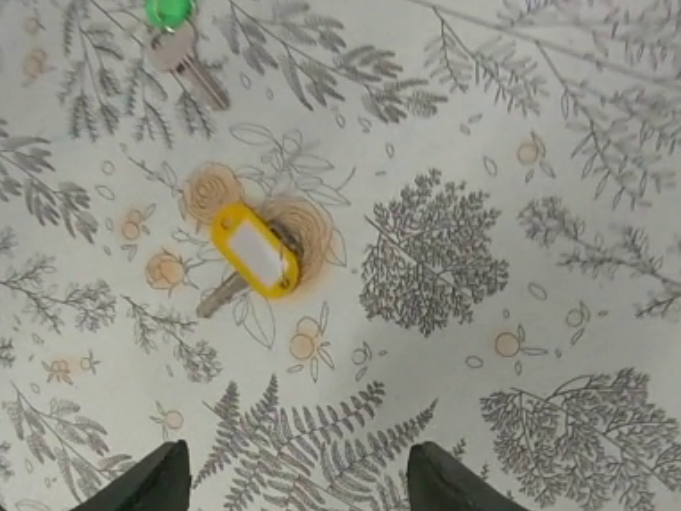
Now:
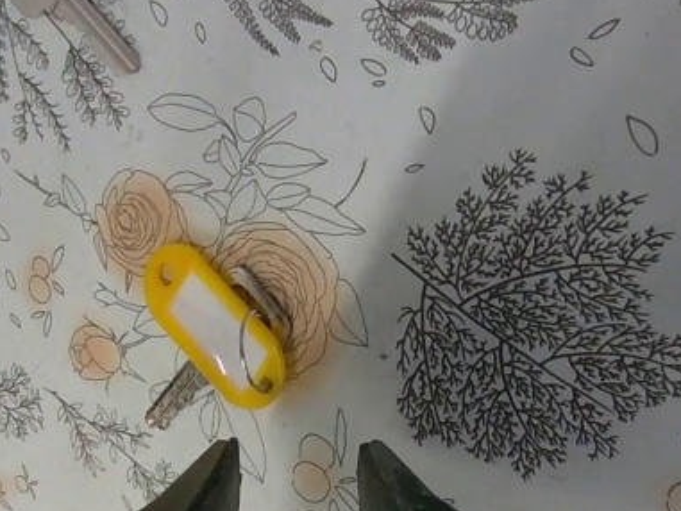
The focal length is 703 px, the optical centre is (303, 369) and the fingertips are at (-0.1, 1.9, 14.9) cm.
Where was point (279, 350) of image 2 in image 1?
[296, 265]
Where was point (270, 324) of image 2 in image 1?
[292, 251]
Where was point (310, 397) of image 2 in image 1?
[307, 295]
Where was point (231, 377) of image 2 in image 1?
[263, 281]
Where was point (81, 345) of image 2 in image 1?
[155, 266]
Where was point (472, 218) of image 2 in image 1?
[408, 200]
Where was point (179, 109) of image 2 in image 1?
[250, 132]
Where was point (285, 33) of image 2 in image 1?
[318, 100]
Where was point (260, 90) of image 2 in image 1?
[300, 127]
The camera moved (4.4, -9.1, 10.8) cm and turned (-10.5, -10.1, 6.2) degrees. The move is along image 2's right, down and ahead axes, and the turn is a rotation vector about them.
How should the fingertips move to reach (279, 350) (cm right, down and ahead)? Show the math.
Match in image 1: (296, 265)
Lens distortion: small
With the camera's turn undone = (296, 265) rotated by (10.5, 10.1, -6.2) degrees = (404, 120)
Shift in y = 120 - 350 = -230 px
Pixels from centre = 120 - 369 = -249 px
Depth = (focal length · move down - pixels from centre · move ahead) / shift = (703 · (-9.1) - (-249) · 10.8) / (-230) = (-6397.3 - (-2689.2)) / (-230) = -3708.1 / (-230) = 16.1 cm
Right of the camera = (x - centre x) · depth / focal length = (279 - 303) · 16.1 / 703 = -0.5 cm
Down from the camera = (y - centre y) · depth / focal length = (350 - 369) · 16.1 / 703 = -0.4 cm
Offset = (right, down, depth) - fingertips = (-0.5, -0.4, 16.1) - (-0.1, 1.9, 14.9) = (-0.4, -2.3, 1.2) cm
Between the fingers? no
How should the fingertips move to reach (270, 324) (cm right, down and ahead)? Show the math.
Match in image 1: (292, 251)
Lens distortion: small
With the camera's turn undone = (292, 251) rotated by (10.5, 10.1, -6.2) degrees = (399, 106)
Shift in y = 106 - 324 = -218 px
Pixels from centre = 106 - 369 = -263 px
Depth = (focal length · move down - pixels from centre · move ahead) / shift = (703 · (-9.1) - (-263) · 10.8) / (-218) = (-6397.3 - (-2840.4)) / (-218) = -3556.9 / (-218) = 16.3 cm
Right of the camera = (x - centre x) · depth / focal length = (270 - 303) · 16.3 / 703 = -0.8 cm
Down from the camera = (y - centre y) · depth / focal length = (324 - 369) · 16.3 / 703 = -1.0 cm
Offset = (right, down, depth) - fingertips = (-0.8, -1.0, 16.3) - (-0.1, 1.9, 14.9) = (-0.7, -2.9, 1.4) cm
Between the fingers? no
